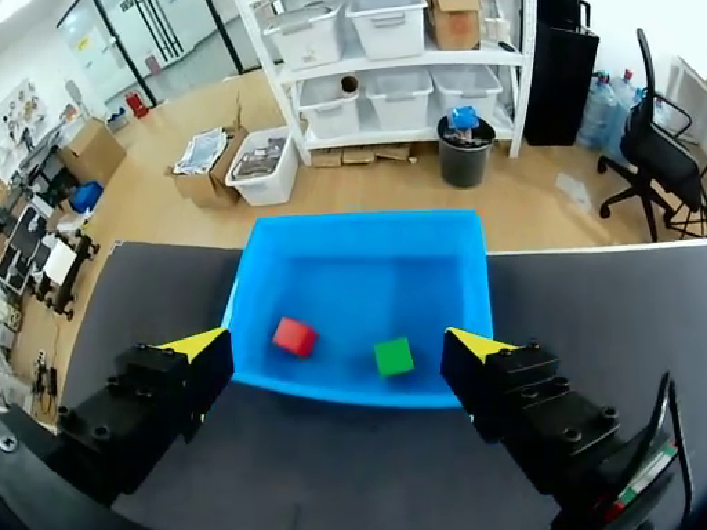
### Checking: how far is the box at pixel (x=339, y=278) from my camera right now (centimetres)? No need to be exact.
Around 32 centimetres.

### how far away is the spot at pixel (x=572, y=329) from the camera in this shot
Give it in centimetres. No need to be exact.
Around 24 centimetres.

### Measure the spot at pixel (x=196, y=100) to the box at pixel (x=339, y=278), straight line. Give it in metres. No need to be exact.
Around 3.33 metres.

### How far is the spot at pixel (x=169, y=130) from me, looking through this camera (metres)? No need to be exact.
Around 2.30 metres.

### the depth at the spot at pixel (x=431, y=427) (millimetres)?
Around 231 millimetres.

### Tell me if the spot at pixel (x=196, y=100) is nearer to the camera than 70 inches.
Nope.

